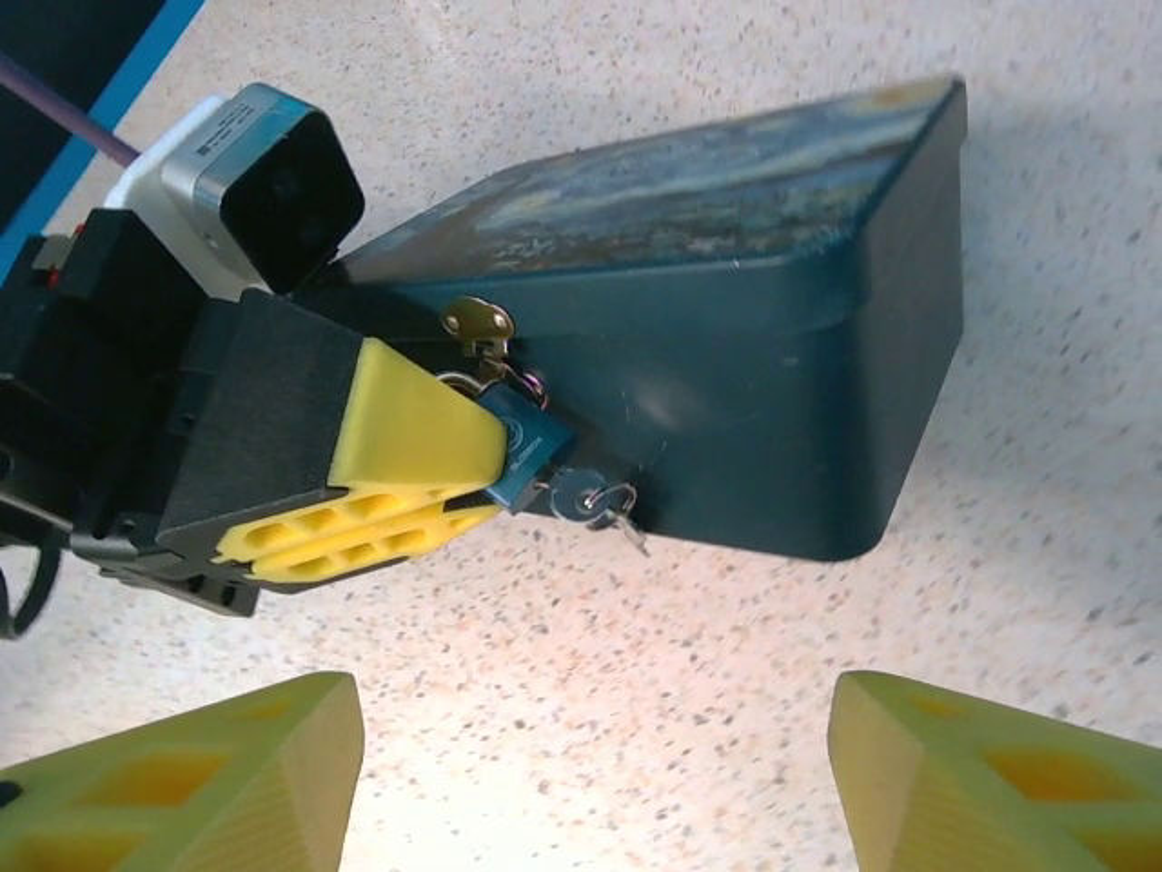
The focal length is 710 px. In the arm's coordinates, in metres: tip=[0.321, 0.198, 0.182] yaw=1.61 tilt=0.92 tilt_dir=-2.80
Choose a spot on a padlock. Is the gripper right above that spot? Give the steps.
Padlock: at (527, 453)
Going straight down, the gripper lands at: (774, 729)
Offset right in the picture ≈ -0.033 m
Offset up in the picture ≈ 0.058 m
Picture right, in the arm's axes = (cos(yaw), sin(yaw)) = (cos(1.61), sin(1.61)) = (-0.039, 0.999)
Picture up, in the arm's axes = (-sin(yaw), cos(yaw)) = (-0.999, -0.039)
Move = offset right × picture right + offset up × picture up = -0.033 × (-0.039, 0.999) + 0.058 × (-0.999, -0.039) = (-0.057, -0.035) m
Goal = tip + move = (0.321, 0.198) + (-0.057, -0.035) = (0.264, 0.163) m
Length of the move = √((-0.057)² + (-0.035)²) = 0.067 m
Lined up (within 0.02 m)? 0.067 ≥ 0.02, so no
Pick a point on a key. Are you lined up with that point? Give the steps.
Key: at (592, 498)
Going straight down, the gripper lands at: (774, 729)
Offset right in the picture ≈ -0.021 m
Offset up in the picture ≈ 0.049 m
Picture right, in the arm's axes = (cos(yaw), sin(yaw)) = (cos(1.61), sin(1.61)) = (-0.039, 0.999)
Picture up, in the arm's axes = (-sin(yaw), cos(yaw)) = (-0.999, -0.039)
Move = offset right × picture right + offset up × picture up = -0.021 × (-0.039, 0.999) + 0.049 × (-0.999, -0.039) = (-0.048, -0.023) m
Goal = tip + move = (0.321, 0.198) + (-0.048, -0.023) = (0.273, 0.175) m
Length of the move = √((-0.048)² + (-0.023)²) = 0.053 m
Lined up (within 0.02 m)? 0.053 ≥ 0.02, so no
